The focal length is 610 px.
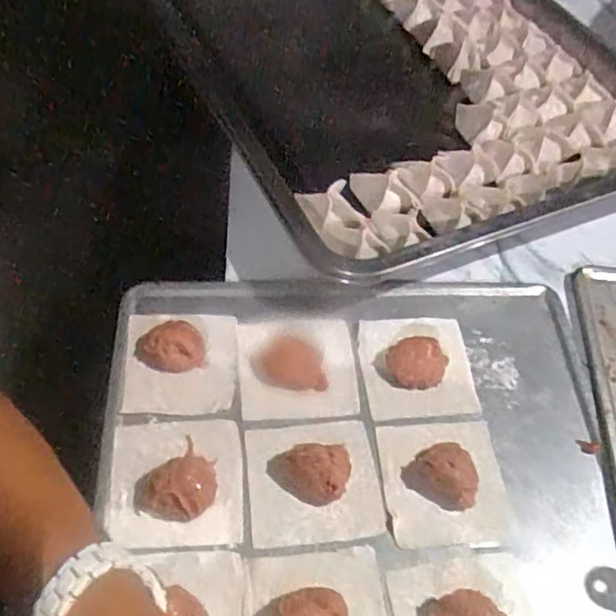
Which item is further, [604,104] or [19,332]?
[604,104]

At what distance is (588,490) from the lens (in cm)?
37.7

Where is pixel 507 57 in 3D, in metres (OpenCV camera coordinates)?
(0.196, -0.243, 0.620)

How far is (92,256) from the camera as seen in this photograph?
445mm

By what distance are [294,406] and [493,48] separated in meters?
0.426

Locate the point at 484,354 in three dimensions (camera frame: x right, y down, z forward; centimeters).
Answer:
(12.9, 3.5, 44.0)

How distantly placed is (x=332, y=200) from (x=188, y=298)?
0.133 metres

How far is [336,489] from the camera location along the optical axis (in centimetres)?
35.7

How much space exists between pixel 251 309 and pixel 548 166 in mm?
284

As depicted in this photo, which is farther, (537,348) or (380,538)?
(537,348)

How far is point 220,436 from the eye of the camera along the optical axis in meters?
0.386

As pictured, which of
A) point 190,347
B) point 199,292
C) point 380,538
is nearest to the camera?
point 380,538

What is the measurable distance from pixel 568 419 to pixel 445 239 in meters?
0.151

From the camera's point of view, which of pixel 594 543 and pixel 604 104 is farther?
pixel 604 104

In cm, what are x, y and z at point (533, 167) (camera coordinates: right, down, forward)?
(18.9, -11.5, 51.8)

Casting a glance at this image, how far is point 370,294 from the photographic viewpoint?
1.528 ft

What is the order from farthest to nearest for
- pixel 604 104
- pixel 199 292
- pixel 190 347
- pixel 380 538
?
pixel 604 104 > pixel 199 292 > pixel 190 347 > pixel 380 538

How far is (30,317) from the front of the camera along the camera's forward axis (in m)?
0.438

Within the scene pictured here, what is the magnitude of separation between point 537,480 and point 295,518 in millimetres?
159

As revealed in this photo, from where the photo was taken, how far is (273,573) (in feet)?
1.107

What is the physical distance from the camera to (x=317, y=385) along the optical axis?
16.29 inches

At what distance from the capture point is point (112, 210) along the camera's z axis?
1.426ft

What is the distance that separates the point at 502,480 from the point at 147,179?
0.312 metres
